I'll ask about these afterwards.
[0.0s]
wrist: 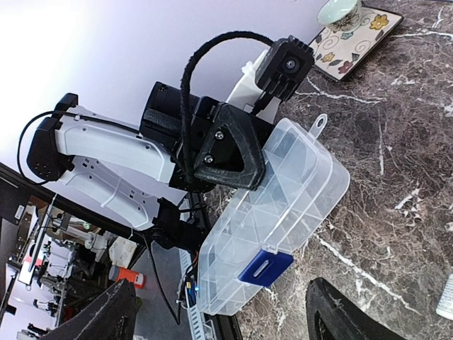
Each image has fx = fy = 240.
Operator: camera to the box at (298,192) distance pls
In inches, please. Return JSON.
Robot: {"result_in": 4.0}
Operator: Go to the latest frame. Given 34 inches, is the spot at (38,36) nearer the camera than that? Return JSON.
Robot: {"result": true}
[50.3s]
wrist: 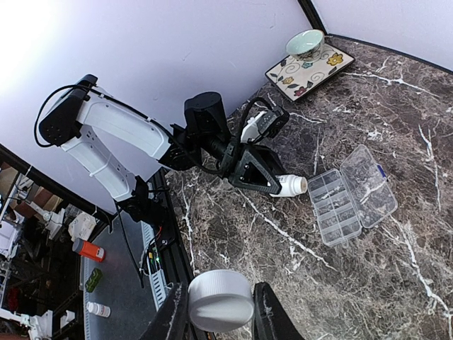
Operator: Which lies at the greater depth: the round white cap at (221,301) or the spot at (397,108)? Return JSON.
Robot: {"result": "spot at (397,108)"}
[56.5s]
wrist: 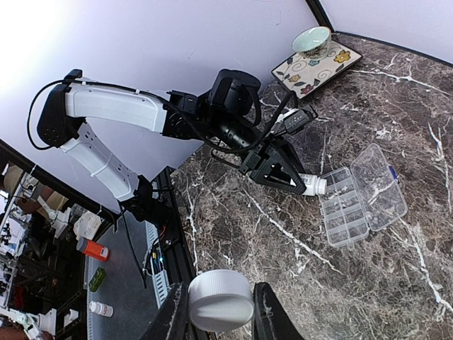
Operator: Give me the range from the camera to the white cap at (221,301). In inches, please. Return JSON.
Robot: {"result_in": 3.2}
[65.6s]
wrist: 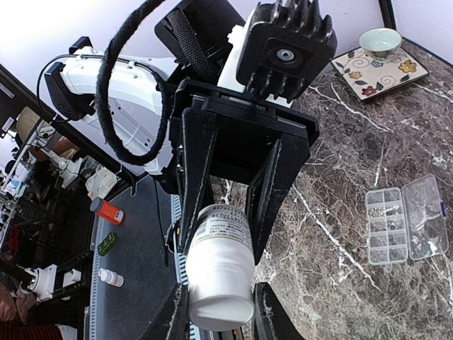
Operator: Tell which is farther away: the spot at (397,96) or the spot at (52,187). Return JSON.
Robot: {"result": "spot at (52,187)"}
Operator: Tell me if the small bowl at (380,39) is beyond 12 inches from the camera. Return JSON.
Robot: {"result": true}
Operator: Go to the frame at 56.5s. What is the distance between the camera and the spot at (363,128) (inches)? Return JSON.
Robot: {"result_in": 15.9}
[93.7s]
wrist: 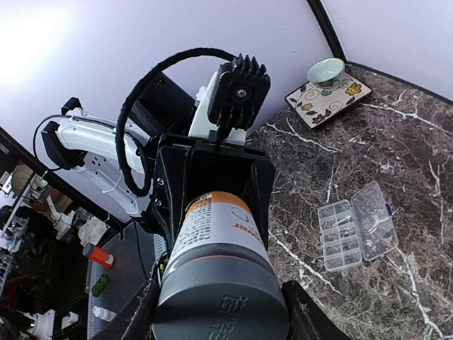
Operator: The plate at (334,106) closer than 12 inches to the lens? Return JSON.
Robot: {"result": false}
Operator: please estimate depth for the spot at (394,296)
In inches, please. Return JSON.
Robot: {"result_in": 10.5}
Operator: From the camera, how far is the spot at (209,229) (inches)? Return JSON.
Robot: {"result_in": 4.3}
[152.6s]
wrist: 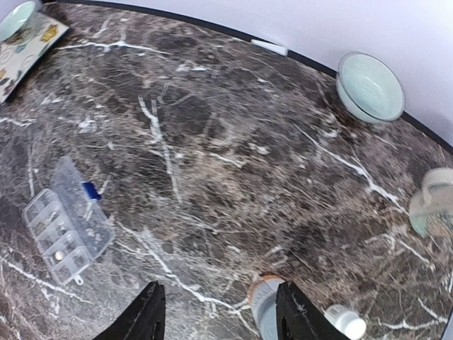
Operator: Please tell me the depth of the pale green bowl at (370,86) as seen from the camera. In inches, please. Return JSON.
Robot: {"result_in": 11.9}
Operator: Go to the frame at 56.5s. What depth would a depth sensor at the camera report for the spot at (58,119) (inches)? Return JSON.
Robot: {"result_in": 13.4}
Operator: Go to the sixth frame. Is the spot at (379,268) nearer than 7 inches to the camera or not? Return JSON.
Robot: {"result": false}
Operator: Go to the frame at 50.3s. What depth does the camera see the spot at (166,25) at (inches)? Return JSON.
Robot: {"result_in": 22.3}
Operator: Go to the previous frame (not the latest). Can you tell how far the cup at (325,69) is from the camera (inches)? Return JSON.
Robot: {"result_in": 24.6}
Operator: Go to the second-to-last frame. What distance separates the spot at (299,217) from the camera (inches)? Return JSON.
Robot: {"result_in": 18.4}
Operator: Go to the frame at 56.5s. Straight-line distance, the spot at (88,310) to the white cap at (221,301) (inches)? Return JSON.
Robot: {"result_in": 32.6}
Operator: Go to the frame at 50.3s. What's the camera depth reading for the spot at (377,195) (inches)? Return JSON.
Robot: {"result_in": 13.2}
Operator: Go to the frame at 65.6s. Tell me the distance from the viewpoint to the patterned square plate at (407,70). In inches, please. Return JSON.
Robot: {"result_in": 17.1}
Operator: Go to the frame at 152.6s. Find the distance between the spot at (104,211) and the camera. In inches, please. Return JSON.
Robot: {"result_in": 11.6}
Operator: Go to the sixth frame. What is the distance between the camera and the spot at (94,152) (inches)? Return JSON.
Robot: {"result_in": 12.4}
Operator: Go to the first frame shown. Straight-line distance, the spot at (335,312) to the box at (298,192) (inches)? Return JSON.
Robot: {"result_in": 2.1}
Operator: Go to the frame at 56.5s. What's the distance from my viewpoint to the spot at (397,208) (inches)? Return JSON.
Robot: {"result_in": 11.6}
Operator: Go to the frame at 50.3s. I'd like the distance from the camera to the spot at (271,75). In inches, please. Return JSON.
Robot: {"result_in": 26.6}
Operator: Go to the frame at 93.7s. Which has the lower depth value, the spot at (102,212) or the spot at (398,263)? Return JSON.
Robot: {"result": "spot at (398,263)"}
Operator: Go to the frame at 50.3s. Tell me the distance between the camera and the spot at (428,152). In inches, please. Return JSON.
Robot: {"result_in": 11.9}
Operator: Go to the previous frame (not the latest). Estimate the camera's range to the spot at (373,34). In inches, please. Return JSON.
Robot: {"result_in": 19.8}
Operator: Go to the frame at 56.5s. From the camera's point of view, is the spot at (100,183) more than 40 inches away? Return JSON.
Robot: {"result": false}
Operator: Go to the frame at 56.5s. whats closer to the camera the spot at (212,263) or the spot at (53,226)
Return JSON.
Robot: {"result": "spot at (212,263)"}
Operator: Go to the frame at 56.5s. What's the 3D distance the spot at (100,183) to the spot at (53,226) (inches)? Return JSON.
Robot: {"result_in": 29.3}
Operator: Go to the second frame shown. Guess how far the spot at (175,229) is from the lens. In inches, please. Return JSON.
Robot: {"result_in": 23.2}
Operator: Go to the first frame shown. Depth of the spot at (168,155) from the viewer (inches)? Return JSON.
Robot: {"result_in": 12.4}
